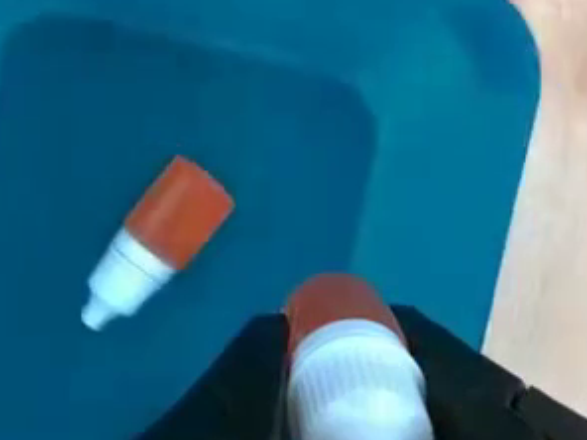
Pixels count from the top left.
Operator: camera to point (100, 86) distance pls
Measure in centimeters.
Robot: 17 centimeters
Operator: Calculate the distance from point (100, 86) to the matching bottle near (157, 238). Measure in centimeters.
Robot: 5 centimeters
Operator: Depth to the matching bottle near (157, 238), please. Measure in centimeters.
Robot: 17 centimeters
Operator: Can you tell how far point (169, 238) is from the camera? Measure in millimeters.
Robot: 169 millimeters
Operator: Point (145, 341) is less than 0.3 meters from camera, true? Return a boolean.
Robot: true
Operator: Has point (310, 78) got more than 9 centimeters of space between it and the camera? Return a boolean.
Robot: true
